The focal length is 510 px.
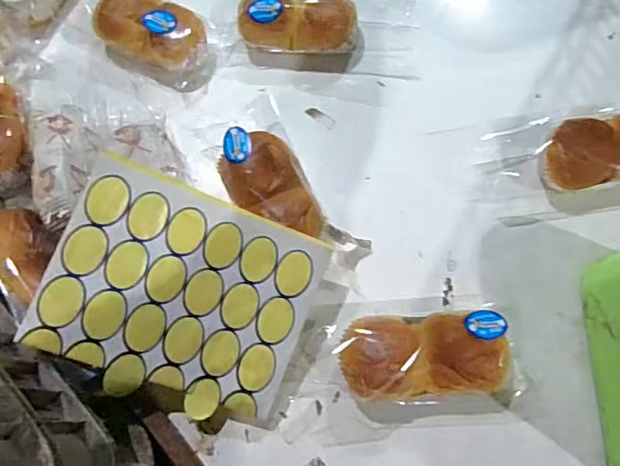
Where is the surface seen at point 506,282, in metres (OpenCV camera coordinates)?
(0.194, 0.049, 0.496)

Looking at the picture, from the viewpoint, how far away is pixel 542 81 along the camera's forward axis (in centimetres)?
56.3

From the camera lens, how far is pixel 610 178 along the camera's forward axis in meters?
0.50

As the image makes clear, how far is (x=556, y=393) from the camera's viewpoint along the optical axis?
460 millimetres

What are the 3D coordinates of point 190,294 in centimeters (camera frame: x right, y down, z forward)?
(-10.5, 5.3, 45.7)

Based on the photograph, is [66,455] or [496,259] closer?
[66,455]

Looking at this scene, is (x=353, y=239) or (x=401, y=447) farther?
(x=353, y=239)

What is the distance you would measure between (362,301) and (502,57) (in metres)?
0.33

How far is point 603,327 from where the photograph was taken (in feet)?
1.45

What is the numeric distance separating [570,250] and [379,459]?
0.27 metres

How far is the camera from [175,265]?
1.486 feet

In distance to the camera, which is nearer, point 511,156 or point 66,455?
point 66,455

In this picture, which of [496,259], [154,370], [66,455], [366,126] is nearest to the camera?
[66,455]

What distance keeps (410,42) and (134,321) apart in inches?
16.73

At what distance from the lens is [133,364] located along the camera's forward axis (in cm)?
44.3

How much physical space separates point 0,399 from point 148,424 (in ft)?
0.52

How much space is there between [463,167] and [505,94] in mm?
105

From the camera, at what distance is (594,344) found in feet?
1.49

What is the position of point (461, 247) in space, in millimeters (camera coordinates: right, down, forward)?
(154, 14, 509)

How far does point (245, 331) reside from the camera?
0.46 meters

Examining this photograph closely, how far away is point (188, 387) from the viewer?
1.497 ft

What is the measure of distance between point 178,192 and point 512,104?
1.225ft

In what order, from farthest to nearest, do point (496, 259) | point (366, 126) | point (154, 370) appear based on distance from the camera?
point (366, 126) → point (496, 259) → point (154, 370)
